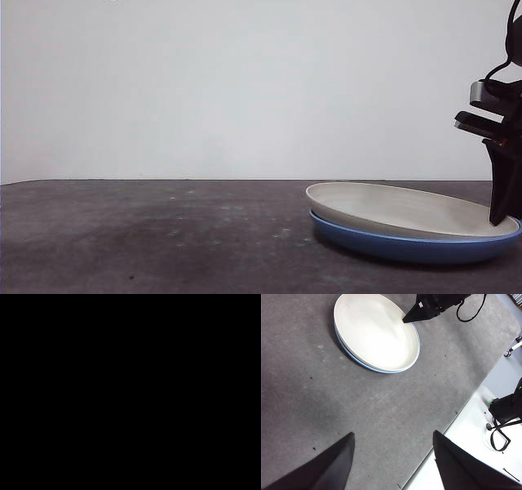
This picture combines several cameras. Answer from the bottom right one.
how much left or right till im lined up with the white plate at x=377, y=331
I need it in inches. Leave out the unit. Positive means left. +1.6
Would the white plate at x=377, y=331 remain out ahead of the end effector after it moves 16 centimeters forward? Yes
